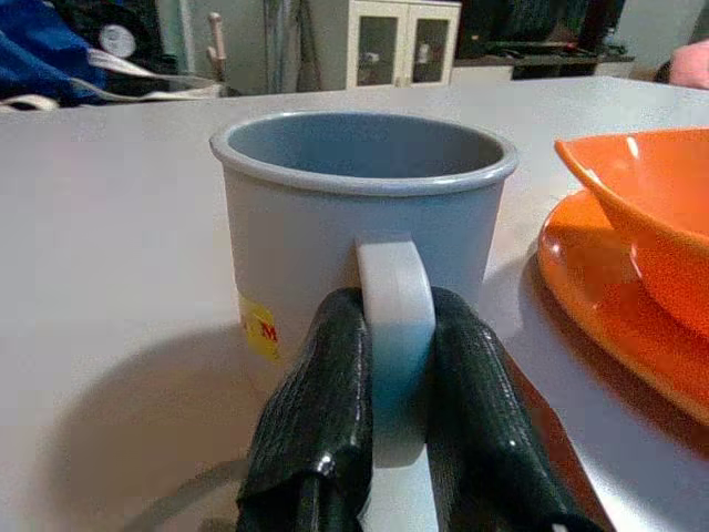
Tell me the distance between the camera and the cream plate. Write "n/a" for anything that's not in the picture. n/a
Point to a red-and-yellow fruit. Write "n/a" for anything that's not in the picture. n/a
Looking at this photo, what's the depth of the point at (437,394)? ~3.0 inches
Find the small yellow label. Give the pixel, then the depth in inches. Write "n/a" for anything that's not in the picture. (260,329), 5.2 inches
